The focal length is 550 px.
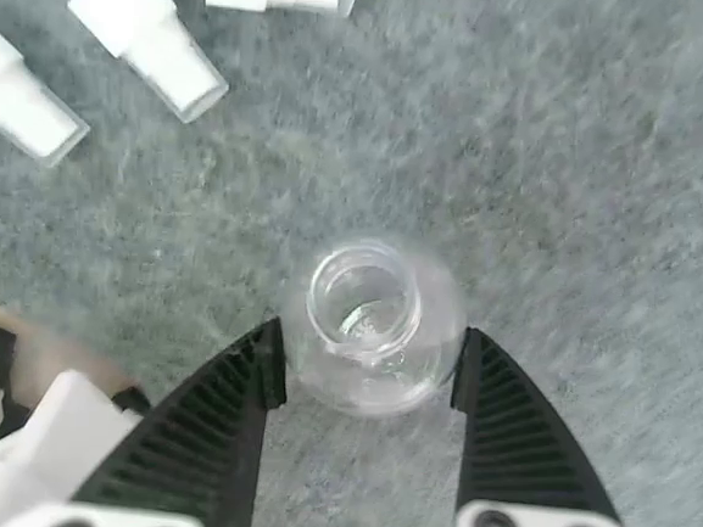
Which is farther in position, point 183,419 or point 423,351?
point 423,351

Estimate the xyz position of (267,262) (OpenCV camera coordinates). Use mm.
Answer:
(-30, 0, 194)

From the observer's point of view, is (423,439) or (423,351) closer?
(423,351)

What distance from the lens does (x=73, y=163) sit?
0.569ft

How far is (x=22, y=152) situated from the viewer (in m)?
0.170

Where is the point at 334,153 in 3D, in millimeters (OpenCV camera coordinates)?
(-6, -37, 187)

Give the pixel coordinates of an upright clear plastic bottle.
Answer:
(373, 383)

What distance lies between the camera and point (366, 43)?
17.8cm

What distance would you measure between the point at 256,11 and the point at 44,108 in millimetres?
68

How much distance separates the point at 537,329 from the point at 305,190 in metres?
0.111

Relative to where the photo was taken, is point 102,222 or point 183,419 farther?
point 102,222

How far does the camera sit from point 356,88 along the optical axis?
18.1 cm

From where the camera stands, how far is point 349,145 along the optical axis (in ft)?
0.613

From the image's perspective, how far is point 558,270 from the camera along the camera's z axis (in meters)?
0.217

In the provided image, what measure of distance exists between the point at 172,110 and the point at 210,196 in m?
0.029

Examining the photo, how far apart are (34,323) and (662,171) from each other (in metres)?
0.234

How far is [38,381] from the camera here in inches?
7.63

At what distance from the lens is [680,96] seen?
0.662 feet
